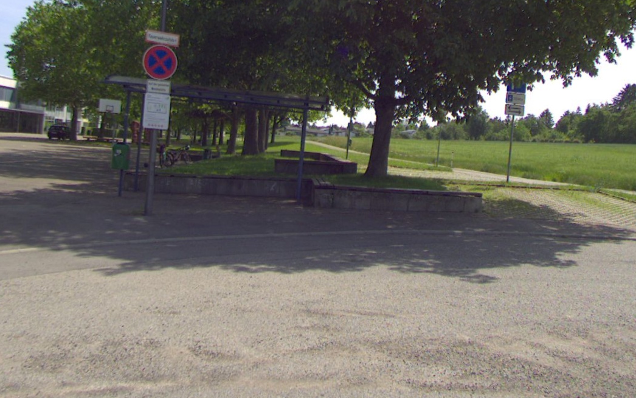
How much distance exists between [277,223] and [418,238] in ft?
8.10

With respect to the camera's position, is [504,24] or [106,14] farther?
[106,14]

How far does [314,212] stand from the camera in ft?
40.0

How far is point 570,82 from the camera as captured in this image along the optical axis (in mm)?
15410

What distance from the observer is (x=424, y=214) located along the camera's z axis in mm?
12411

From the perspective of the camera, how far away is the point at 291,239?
30.7 feet

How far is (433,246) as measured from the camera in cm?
915

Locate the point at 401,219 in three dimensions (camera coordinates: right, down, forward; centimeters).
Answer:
(157, 37, 1162)

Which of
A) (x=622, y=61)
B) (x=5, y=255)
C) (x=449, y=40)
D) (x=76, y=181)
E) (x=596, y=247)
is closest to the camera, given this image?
(x=5, y=255)

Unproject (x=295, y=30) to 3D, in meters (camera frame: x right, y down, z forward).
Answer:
(-0.42, -2.99, 10.90)

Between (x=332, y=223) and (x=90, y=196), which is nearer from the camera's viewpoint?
(x=332, y=223)

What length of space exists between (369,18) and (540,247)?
5324 millimetres

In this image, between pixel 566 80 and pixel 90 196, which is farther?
pixel 566 80

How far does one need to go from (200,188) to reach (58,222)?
5977mm

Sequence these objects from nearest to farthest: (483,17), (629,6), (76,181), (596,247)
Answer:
(596,247), (483,17), (629,6), (76,181)

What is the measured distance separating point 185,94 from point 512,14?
6.81 m

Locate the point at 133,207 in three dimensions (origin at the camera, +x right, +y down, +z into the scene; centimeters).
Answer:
(-351, 15, 1136)

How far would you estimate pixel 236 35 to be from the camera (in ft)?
43.0

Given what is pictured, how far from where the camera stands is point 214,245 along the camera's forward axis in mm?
8582

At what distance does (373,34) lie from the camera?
11.8 metres

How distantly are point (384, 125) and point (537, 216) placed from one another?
4.56m

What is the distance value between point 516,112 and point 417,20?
7235 millimetres

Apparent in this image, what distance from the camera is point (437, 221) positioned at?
11.6 meters
